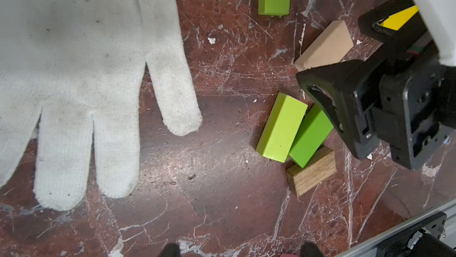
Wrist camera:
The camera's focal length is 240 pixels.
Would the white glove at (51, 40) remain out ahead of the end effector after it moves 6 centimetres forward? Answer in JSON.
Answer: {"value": true}
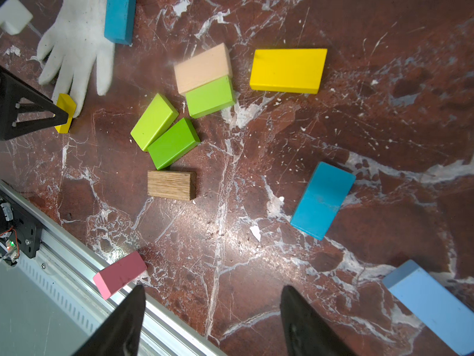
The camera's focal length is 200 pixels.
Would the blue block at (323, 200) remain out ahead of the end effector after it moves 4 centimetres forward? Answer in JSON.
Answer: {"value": true}
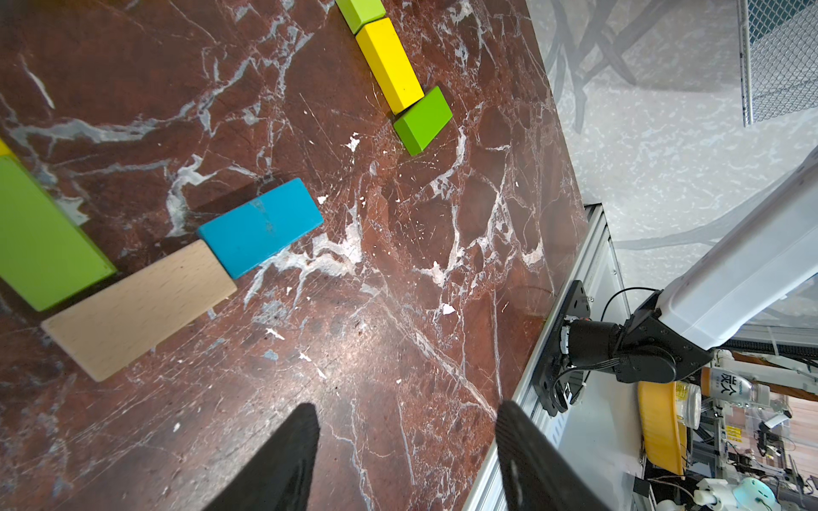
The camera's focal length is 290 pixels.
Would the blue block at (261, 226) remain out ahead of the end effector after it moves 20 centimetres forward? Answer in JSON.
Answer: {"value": false}
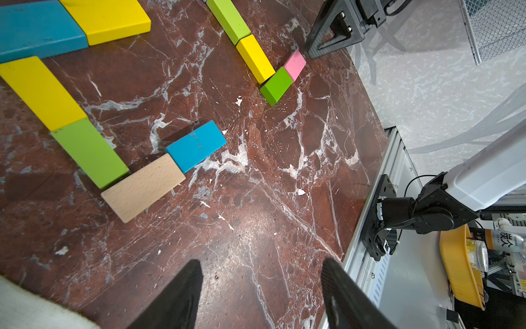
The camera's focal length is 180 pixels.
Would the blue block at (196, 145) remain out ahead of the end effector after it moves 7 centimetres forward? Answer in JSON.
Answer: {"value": true}
